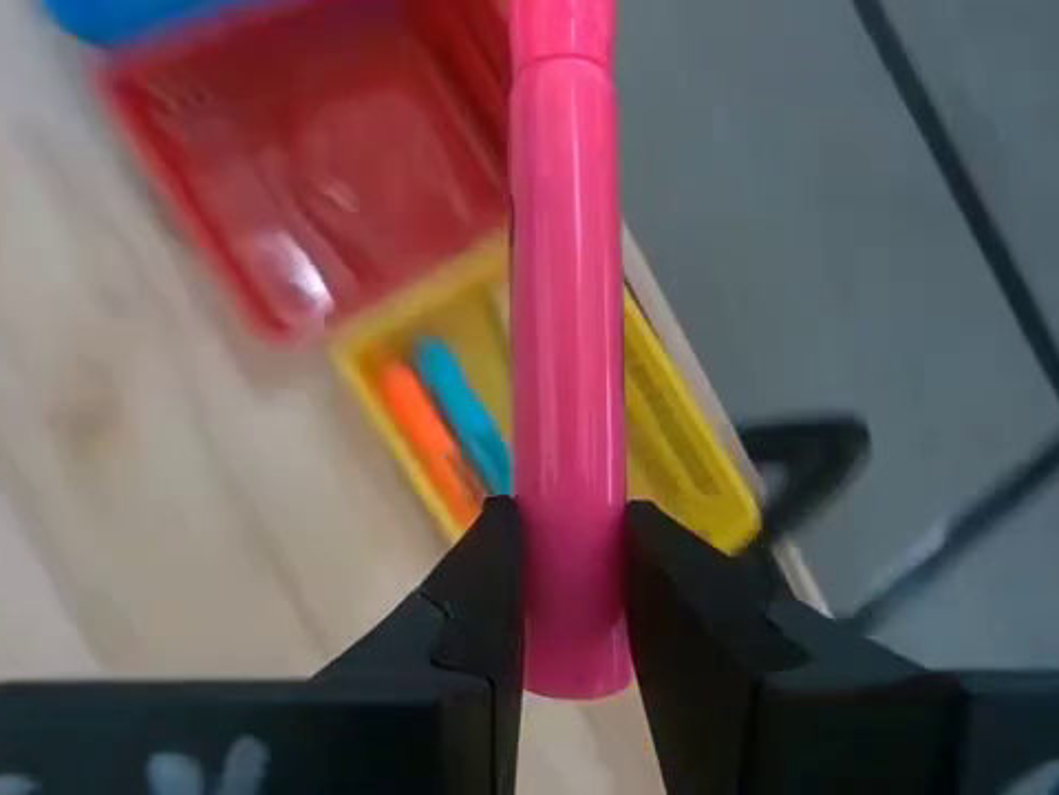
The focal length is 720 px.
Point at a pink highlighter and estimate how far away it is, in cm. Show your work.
Position in the image: (568, 261)
Opposite edges: (512, 349), (620, 347)
Apparent size = √((620 − 512)² + (349 − 347)²) = 108 px
Actual size ≈ 1.6 cm
Depth = focal length × actual size ÷ apparent size = 720 × 1.6 ÷ 108 = 10.7 cm
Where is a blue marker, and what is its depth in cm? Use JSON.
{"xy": [435, 363], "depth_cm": 30.6}
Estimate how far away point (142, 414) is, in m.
0.284
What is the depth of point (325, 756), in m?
0.036
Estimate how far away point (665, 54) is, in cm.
139.1
